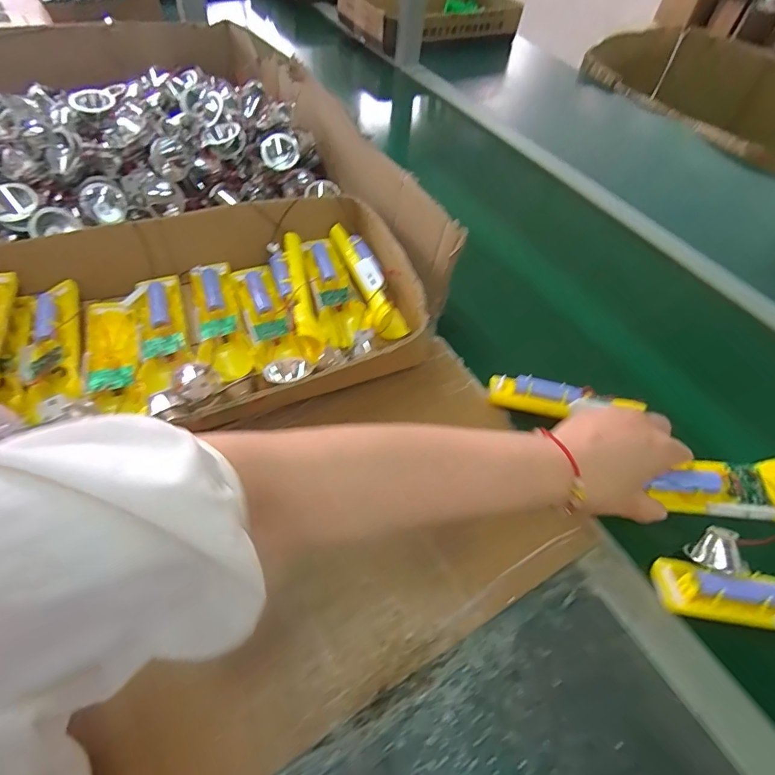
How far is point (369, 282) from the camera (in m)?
0.503
